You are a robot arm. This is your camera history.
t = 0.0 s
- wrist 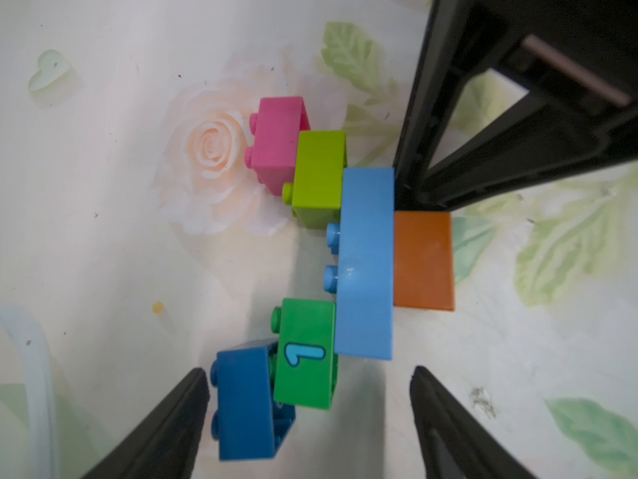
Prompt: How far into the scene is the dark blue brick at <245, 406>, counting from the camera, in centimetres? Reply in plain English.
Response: Depth: 9.5 centimeters.

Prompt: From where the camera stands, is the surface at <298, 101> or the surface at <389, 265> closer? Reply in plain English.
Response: The surface at <389, 265> is the nearer one.

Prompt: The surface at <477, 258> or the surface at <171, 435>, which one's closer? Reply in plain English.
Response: The surface at <171, 435> sits closer.

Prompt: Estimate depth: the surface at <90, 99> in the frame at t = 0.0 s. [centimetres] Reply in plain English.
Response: It's 17.7 centimeters away.

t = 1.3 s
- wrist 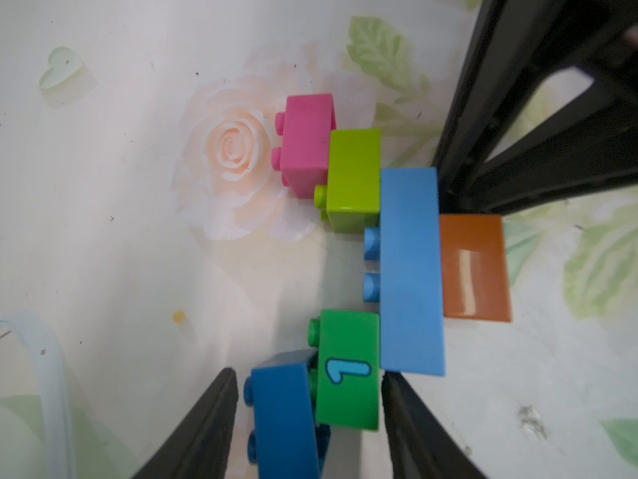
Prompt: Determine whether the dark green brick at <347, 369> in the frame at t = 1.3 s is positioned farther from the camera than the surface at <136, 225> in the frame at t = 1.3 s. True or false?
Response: False

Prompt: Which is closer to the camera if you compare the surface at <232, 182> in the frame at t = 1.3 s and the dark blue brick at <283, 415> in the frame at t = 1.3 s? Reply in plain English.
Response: The dark blue brick at <283, 415> in the frame at t = 1.3 s is nearer the lens.

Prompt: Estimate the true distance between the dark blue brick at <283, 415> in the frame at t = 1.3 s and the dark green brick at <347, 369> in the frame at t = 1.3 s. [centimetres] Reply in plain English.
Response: ~2.6 centimeters

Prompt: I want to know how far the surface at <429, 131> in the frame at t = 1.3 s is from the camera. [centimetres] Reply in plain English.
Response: Approximately 13.4 centimeters.

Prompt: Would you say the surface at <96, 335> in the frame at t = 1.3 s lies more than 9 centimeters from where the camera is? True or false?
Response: True

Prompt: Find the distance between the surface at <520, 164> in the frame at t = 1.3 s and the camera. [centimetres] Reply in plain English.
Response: 9.5 centimeters or so.

